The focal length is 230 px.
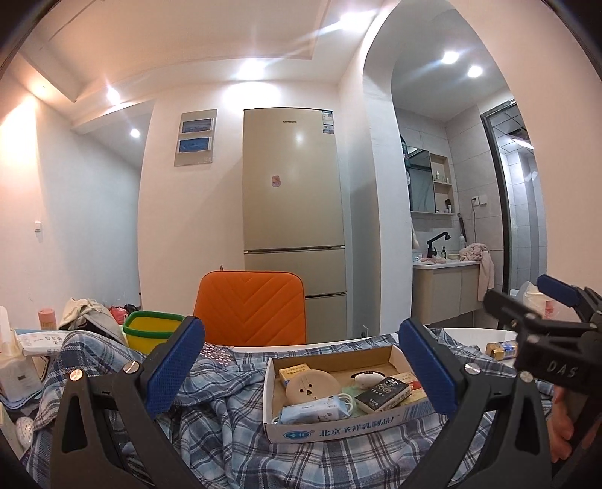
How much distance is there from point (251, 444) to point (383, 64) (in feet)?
6.455

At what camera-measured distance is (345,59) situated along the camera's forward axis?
138.4 centimetres

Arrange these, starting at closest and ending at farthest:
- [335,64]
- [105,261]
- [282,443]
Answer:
1. [282,443]
2. [335,64]
3. [105,261]

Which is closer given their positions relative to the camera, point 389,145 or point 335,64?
point 389,145

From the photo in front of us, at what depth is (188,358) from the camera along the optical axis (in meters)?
0.088

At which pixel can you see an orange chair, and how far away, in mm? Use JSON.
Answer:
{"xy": [250, 309], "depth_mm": 633}

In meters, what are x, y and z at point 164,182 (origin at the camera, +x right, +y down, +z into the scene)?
(-1.073, -0.543, 1.546)

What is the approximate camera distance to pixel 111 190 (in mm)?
2292

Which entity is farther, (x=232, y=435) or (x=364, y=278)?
(x=364, y=278)

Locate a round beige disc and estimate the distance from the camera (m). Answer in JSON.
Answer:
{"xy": [312, 388], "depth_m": 0.302}

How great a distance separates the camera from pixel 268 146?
1159 mm

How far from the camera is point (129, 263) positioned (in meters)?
2.691

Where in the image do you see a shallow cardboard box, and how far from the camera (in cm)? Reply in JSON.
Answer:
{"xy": [339, 425], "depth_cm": 21.3}

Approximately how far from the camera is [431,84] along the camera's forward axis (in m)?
1.385

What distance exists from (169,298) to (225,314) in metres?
1.218

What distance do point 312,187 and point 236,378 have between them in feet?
3.383

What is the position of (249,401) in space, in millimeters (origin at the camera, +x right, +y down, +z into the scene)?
(-81, 242, 309)

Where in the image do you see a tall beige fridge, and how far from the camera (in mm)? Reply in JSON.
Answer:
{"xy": [294, 211], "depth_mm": 1180}

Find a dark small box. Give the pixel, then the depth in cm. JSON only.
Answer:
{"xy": [382, 393], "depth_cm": 25.5}

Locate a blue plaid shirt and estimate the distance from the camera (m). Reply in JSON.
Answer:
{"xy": [233, 421], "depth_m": 0.240}

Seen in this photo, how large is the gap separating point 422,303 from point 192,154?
6.762 feet

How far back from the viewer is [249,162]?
1.145 meters

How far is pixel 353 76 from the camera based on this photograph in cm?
140.3
